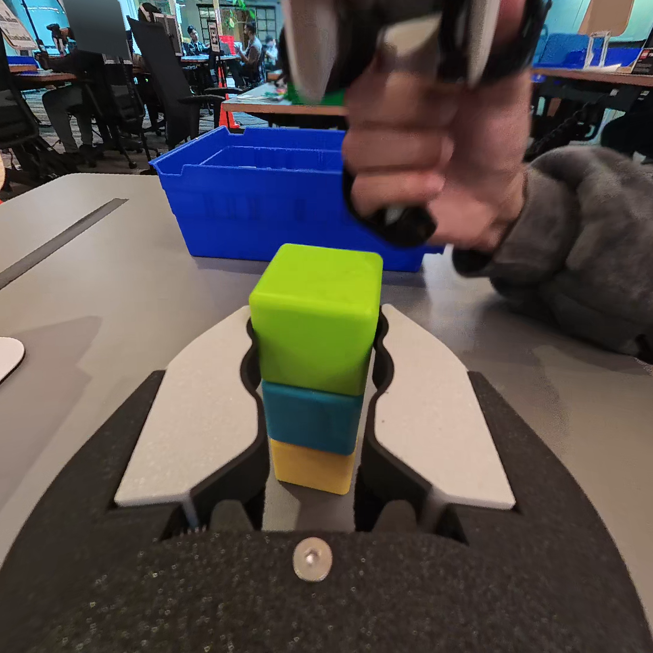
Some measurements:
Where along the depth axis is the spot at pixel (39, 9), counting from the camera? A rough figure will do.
451 centimetres
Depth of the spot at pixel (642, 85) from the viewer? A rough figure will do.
155 centimetres
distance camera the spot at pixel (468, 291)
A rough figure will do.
34 centimetres
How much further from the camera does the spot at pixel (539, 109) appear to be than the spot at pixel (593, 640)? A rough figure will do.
311 centimetres
